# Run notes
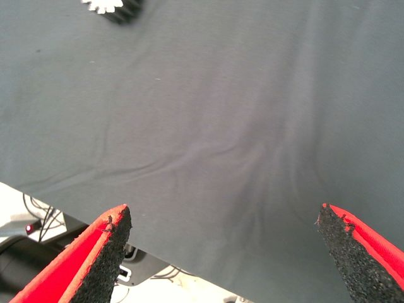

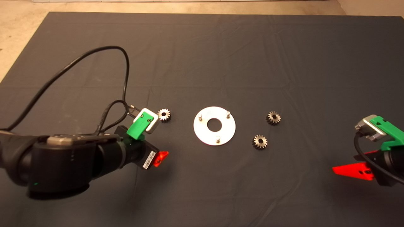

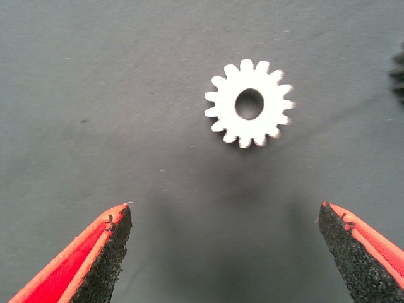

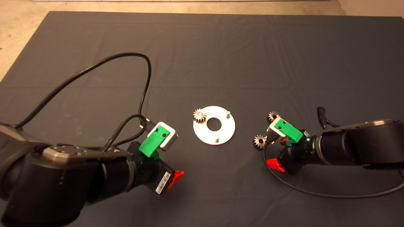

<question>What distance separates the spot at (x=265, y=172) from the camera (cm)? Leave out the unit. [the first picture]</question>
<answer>21.4</answer>
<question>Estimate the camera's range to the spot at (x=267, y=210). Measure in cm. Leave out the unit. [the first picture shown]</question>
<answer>22.1</answer>
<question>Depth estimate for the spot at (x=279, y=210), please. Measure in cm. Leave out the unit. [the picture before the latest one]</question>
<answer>14.6</answer>
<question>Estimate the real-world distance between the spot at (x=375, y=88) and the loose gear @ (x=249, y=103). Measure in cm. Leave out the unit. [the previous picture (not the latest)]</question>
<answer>7.2</answer>
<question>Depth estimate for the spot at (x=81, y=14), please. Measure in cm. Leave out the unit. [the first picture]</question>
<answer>21.2</answer>
